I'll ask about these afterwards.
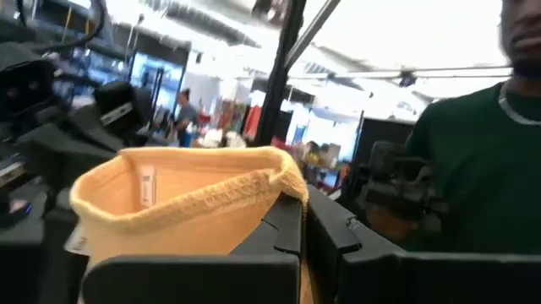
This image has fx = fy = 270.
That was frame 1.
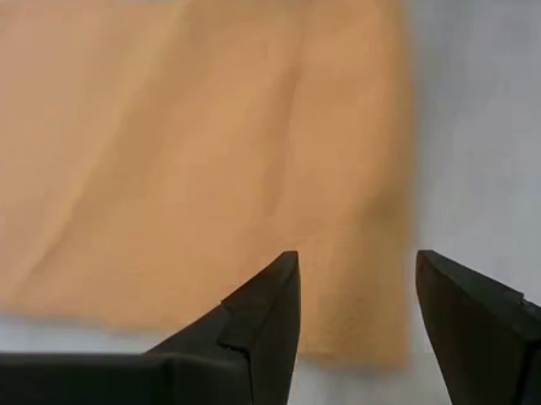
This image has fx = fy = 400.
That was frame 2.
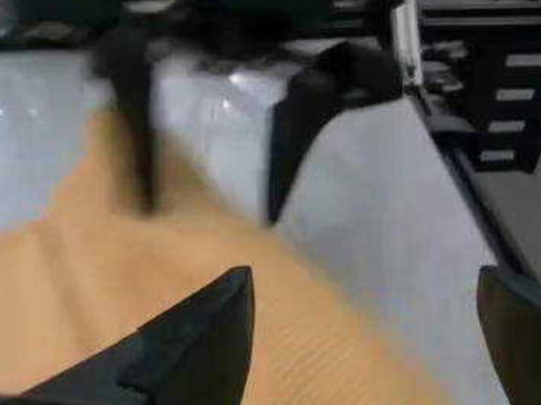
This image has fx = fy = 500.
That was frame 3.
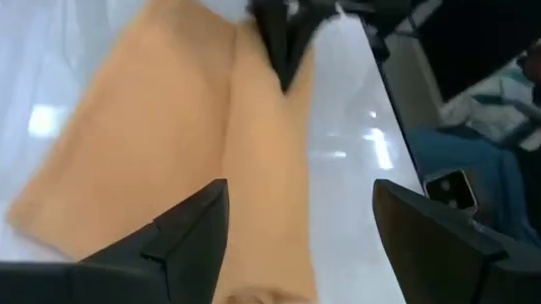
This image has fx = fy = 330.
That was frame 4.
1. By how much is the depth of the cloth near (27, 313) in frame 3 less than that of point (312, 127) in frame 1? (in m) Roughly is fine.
3.8 m
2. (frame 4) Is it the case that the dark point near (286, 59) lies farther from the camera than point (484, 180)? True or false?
false
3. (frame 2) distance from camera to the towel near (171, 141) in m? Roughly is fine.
0.2 m
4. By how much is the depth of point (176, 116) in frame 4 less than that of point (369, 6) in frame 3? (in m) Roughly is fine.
0.3 m
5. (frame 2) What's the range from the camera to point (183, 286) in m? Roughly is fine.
0.2 m
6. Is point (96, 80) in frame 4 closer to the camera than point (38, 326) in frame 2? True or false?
false
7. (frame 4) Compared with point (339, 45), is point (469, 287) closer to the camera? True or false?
true
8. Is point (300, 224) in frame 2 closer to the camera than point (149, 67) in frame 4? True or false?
true
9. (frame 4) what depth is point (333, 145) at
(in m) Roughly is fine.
0.3 m
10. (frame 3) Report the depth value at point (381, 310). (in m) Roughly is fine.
0.3 m
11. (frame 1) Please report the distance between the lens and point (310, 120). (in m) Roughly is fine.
4.1 m
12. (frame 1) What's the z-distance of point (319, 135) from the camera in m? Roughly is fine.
4.0 m
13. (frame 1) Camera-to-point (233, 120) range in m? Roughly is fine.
3.5 m
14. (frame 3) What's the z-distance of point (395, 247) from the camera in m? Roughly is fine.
0.3 m
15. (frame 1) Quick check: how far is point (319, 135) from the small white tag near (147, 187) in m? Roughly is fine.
4.0 m
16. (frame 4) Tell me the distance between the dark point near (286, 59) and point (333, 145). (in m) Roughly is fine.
0.1 m
